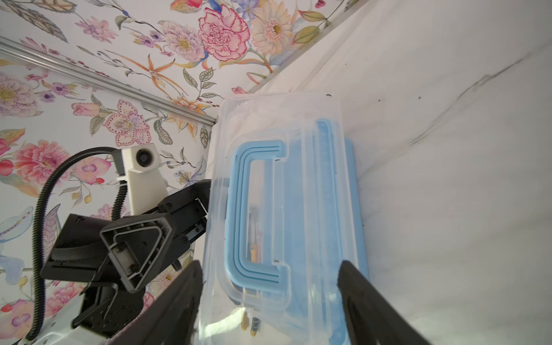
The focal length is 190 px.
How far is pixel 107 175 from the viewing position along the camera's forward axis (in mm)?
676

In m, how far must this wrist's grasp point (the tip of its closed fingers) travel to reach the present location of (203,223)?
0.215

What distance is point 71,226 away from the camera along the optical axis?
234mm

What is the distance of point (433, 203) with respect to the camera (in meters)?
0.222

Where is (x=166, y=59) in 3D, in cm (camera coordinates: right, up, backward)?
(-31.2, 29.5, -59.2)

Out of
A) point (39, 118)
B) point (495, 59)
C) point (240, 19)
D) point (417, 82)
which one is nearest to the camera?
point (495, 59)

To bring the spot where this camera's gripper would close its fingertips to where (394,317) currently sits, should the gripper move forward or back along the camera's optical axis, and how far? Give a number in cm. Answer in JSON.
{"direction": "back", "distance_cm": 3.3}

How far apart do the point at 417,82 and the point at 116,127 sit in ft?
2.901

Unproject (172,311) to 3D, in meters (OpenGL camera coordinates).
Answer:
(-0.035, -0.050, -0.070)

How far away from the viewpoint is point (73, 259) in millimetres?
223

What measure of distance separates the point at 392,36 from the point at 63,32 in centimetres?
80.3

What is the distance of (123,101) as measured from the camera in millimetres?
735

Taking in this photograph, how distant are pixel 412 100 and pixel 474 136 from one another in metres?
0.080

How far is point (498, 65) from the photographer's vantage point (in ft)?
0.671

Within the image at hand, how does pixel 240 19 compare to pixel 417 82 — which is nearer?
pixel 417 82

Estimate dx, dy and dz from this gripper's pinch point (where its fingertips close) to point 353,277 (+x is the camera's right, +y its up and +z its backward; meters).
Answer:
(0.037, 0.005, 0.012)

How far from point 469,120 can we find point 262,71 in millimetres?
512

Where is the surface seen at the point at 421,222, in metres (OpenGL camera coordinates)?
(0.181, -0.065, -0.228)

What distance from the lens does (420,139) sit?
0.245 meters

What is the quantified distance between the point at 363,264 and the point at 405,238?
6.3 cm

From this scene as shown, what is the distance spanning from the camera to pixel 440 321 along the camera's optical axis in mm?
199

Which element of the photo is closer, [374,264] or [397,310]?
[397,310]

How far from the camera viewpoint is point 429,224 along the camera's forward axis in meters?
0.222

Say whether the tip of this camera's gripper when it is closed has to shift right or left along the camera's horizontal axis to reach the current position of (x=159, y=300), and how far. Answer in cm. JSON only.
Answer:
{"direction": "left", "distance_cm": 3.8}

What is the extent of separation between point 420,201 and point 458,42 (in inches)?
7.37

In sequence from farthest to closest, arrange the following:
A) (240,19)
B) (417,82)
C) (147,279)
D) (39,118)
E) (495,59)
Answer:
(39,118) > (240,19) > (417,82) > (495,59) > (147,279)
